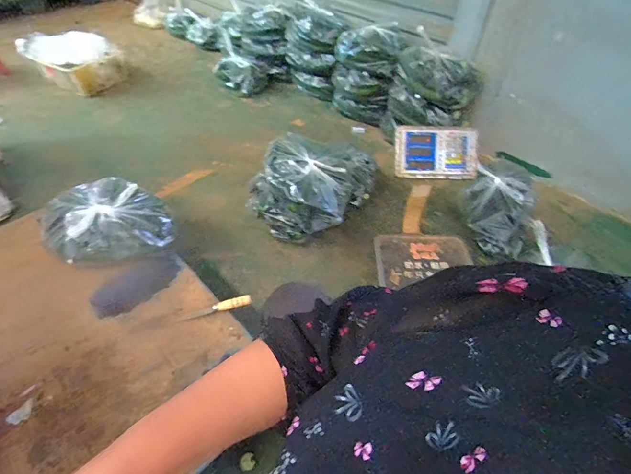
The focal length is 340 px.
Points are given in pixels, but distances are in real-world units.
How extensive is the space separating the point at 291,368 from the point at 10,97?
2.502 m

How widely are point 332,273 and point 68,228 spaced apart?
30.53 inches

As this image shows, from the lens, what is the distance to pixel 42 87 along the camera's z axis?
78.80 inches

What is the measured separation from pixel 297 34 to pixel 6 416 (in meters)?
1.867

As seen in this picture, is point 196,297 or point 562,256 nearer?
point 196,297

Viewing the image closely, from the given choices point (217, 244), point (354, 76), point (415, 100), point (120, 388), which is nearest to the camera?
point (120, 388)

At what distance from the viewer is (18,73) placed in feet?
6.617

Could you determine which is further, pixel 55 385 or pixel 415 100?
pixel 415 100

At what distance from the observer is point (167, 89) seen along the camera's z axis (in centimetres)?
205.4

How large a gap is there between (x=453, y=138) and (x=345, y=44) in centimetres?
89.5

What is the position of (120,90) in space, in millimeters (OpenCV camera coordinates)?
(-1143, -853, 1998)

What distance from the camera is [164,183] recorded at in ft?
5.015

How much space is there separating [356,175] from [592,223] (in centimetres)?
96.7

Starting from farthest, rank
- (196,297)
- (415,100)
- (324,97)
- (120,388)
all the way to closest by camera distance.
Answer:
(324,97), (415,100), (196,297), (120,388)

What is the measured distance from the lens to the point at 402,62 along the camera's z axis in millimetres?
1453

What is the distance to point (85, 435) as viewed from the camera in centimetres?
69.1

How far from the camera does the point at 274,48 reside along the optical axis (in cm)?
195.0

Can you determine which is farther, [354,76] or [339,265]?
[354,76]

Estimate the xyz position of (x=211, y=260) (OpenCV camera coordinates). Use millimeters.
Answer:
(-353, 79, 1162)

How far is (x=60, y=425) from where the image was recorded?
0.703m

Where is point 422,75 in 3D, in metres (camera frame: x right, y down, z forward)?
(0.439, -0.665, 1.405)

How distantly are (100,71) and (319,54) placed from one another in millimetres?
1207

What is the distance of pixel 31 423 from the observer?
0.704m
